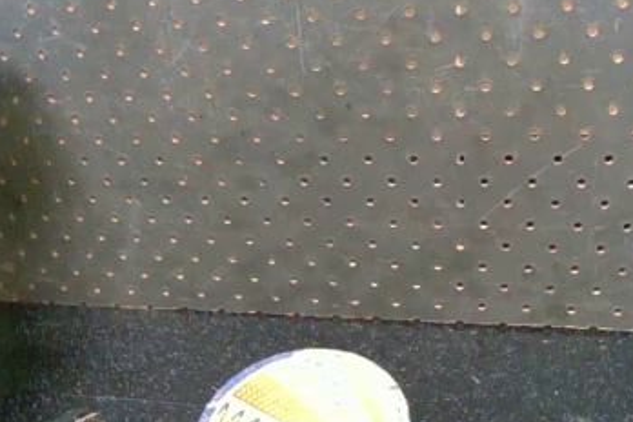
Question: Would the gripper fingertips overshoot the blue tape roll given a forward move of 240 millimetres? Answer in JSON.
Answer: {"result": true}

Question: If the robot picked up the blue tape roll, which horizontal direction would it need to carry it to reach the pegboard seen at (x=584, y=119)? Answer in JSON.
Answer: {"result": "right"}

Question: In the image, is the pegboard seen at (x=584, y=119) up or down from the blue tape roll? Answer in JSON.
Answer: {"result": "up"}

